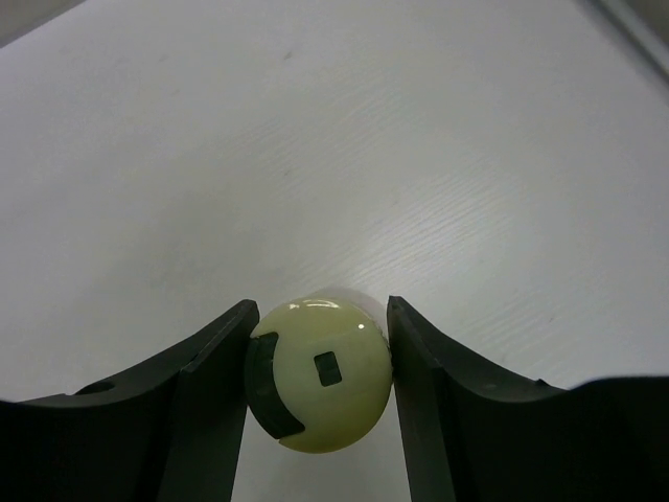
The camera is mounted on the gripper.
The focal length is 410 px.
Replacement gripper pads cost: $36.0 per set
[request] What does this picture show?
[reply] Two black gripper fingers are closed around a round, pale yellow object with dark markings, above a plain whitish surface.
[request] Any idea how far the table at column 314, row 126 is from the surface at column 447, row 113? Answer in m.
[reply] Approximately 0.090 meters.
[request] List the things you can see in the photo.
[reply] A pale yellow round object with dark patches, two black gripper fingers and a whitish surface.
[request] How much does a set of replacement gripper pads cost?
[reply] $36.0 per set
